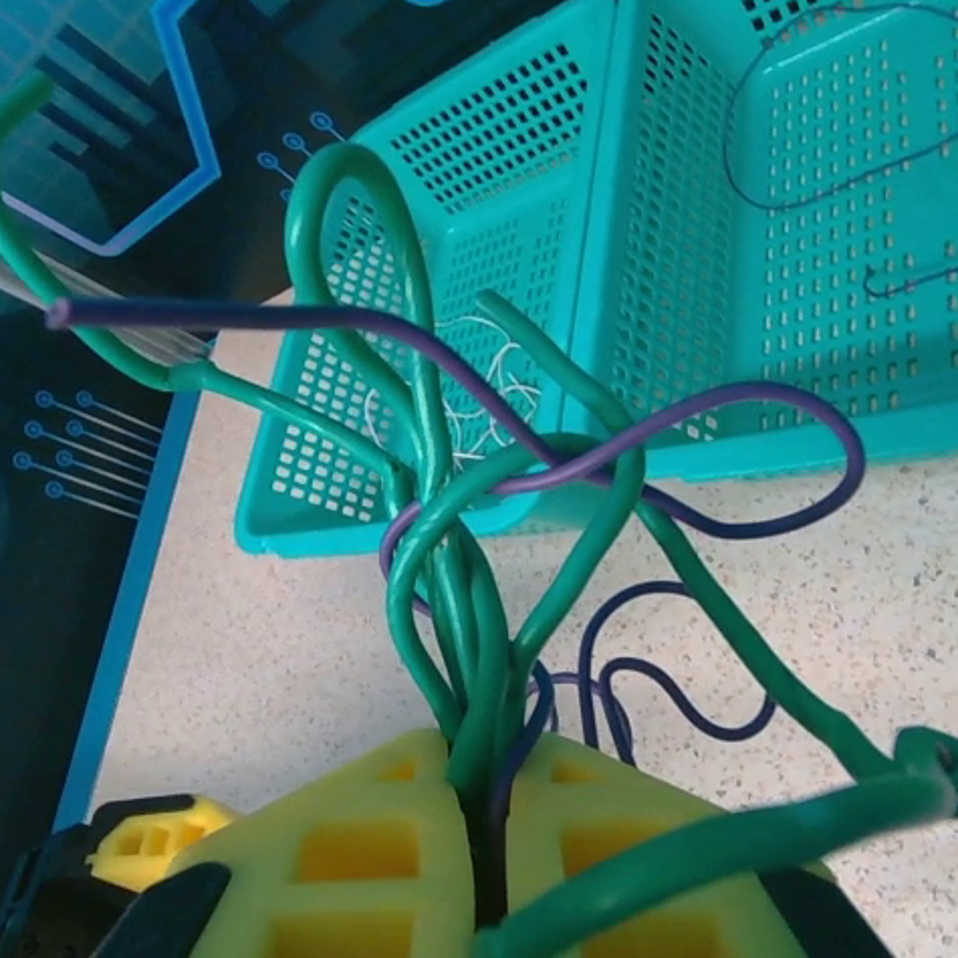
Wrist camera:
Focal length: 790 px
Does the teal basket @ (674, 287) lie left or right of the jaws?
To grasp the teal basket @ (674, 287), the jaws have to slide right.

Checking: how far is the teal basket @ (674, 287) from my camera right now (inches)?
The camera is separated from the teal basket @ (674, 287) by 16.3 inches.

